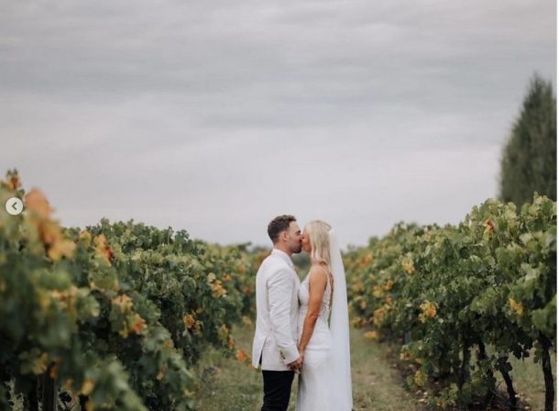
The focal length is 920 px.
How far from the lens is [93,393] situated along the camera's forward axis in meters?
4.25

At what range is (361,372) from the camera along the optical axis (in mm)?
13781

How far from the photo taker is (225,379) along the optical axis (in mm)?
12602

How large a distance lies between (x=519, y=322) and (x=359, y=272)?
1585 cm

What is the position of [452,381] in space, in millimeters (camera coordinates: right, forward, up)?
(1942, 10328, -1973)

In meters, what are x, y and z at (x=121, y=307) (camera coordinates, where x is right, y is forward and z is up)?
(-0.82, 4.77, -0.53)

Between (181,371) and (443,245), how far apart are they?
4533mm

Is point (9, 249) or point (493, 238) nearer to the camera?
point (9, 249)

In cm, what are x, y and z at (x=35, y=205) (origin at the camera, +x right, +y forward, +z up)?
(-105, 394, 0)

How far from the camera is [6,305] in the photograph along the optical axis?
3.73m

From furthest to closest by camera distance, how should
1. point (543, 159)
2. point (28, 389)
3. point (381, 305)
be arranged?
1. point (543, 159)
2. point (381, 305)
3. point (28, 389)

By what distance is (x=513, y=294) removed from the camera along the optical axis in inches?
229

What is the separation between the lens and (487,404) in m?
9.60

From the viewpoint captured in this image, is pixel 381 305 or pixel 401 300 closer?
pixel 401 300

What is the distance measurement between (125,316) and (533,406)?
6769mm

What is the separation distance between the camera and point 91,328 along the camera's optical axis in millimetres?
5129

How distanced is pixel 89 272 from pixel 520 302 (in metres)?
2.70

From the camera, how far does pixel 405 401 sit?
10836 mm

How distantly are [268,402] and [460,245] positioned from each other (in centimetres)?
274

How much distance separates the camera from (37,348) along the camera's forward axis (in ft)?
14.6

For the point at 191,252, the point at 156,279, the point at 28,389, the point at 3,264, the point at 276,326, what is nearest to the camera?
the point at 3,264

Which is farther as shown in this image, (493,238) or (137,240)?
(137,240)

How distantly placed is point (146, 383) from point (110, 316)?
1.64 m
